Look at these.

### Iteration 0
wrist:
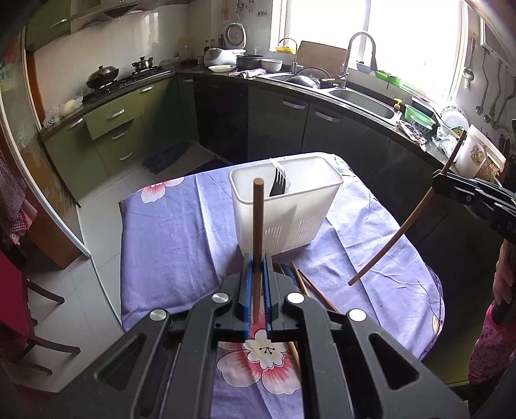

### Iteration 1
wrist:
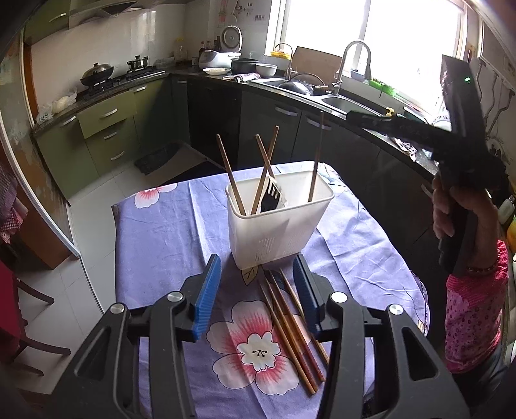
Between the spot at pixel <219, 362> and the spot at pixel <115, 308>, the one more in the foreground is the spot at pixel <115, 308>.
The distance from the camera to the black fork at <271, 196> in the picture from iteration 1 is eleven inches.
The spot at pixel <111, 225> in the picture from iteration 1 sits forty-six inches from the camera.
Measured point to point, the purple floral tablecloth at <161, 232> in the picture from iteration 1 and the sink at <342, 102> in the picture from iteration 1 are forty-eight inches apart.
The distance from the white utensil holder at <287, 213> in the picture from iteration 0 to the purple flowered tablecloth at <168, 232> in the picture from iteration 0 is ten inches.
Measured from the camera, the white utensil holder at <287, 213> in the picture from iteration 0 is ten inches away.
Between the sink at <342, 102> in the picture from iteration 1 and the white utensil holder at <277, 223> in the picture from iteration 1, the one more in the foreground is the white utensil holder.
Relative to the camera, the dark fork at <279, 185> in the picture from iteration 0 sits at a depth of eleven inches.
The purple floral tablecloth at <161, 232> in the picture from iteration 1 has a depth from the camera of fifteen inches.
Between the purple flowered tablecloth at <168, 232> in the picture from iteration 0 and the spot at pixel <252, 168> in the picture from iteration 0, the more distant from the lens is the purple flowered tablecloth at <168, 232> in the picture from iteration 0.
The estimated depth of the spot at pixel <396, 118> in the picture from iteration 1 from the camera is five inches.
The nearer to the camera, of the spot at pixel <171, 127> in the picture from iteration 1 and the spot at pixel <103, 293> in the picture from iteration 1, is the spot at pixel <103, 293> in the picture from iteration 1.
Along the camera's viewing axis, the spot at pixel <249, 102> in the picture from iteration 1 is forty inches out.
